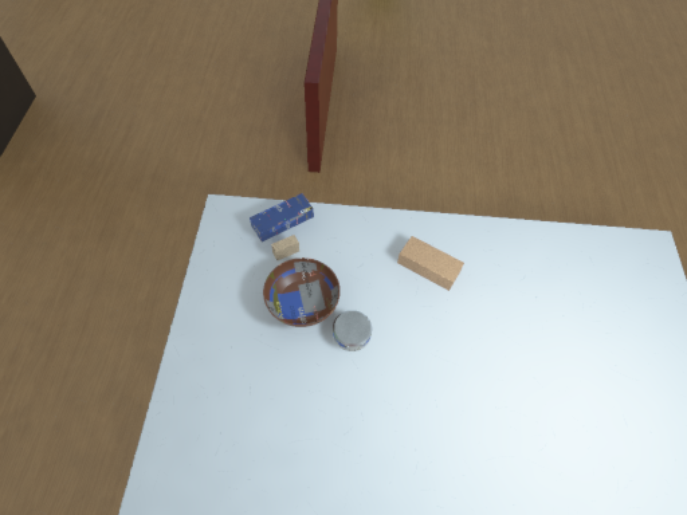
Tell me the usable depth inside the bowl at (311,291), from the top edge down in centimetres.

4.5 centimetres

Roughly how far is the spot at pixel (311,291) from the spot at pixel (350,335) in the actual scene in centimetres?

15.2 centimetres

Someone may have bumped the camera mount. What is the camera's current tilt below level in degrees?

58 degrees

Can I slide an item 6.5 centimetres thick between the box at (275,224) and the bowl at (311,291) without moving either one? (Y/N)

Y

